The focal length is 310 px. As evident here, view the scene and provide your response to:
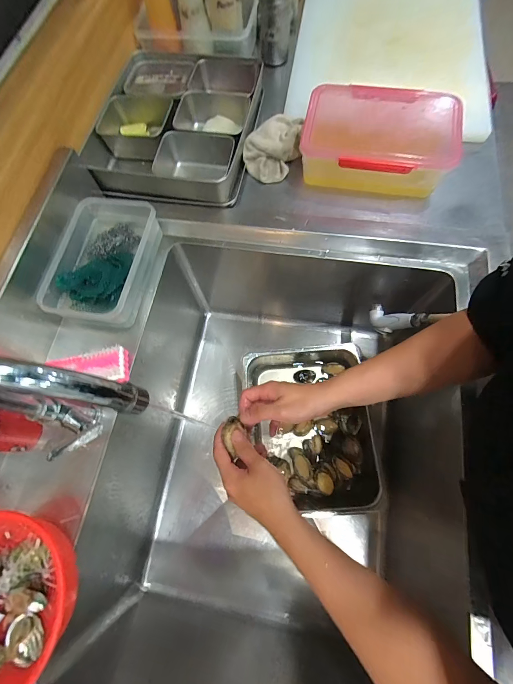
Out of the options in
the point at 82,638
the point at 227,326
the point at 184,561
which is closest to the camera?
the point at 82,638

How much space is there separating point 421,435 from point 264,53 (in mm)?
1002

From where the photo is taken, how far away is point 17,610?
0.371 meters

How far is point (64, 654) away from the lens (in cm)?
43.4

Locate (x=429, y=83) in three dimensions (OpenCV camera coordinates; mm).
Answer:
(529, -789, 934)

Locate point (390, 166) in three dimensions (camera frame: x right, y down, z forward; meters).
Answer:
(0.217, -0.285, 0.495)

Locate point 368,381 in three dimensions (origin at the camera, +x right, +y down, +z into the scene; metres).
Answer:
(0.141, 0.050, 0.387)

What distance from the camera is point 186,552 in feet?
2.171

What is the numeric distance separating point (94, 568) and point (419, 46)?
148.0cm

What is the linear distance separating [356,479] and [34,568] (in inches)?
22.55

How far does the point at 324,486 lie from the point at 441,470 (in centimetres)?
34.5

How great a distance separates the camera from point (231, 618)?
0.607m

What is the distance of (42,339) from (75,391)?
19.74 inches

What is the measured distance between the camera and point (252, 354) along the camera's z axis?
0.710m

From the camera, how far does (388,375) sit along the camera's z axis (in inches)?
15.05

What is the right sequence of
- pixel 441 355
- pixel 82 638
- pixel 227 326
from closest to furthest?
pixel 441 355 < pixel 82 638 < pixel 227 326

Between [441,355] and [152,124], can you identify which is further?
[152,124]

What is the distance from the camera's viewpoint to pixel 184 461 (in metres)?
0.730

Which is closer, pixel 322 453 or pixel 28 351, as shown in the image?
pixel 28 351

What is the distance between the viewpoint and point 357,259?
53.8 centimetres

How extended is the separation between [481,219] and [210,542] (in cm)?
83.2

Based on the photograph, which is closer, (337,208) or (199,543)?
(337,208)

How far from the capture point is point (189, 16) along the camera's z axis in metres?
0.635
